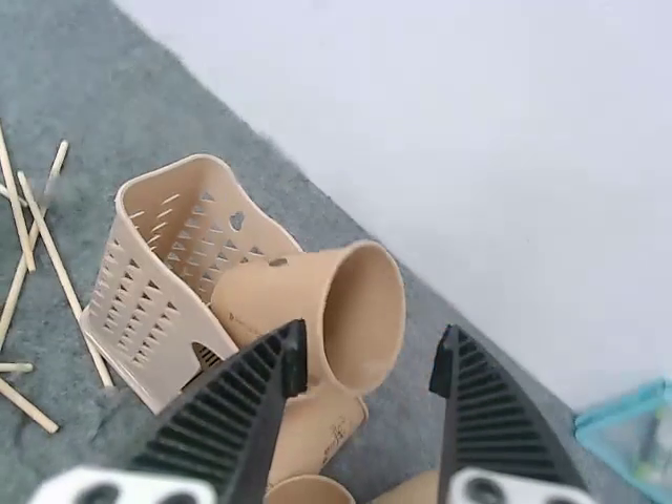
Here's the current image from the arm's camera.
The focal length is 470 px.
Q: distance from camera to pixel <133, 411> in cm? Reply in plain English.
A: From where the picture was taken, pixel <133, 411> is about 34.4 centimeters away.
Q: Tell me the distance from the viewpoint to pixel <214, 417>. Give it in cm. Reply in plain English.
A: Seen from the camera, pixel <214, 417> lies at a depth of 8.9 centimeters.
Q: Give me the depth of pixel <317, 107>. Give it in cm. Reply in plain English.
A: The estimated depth of pixel <317, 107> from the camera is 50.4 centimeters.
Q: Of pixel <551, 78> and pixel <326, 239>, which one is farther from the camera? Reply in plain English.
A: Between pixel <326, 239> and pixel <551, 78>, the greater distance from the camera belongs to pixel <326, 239>.
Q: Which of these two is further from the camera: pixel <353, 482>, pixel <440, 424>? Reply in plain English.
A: Of pixel <353, 482> and pixel <440, 424>, the one sitting further away is pixel <440, 424>.
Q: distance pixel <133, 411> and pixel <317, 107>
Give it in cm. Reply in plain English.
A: A straight line from pixel <133, 411> to pixel <317, 107> would be 33.6 centimeters long.
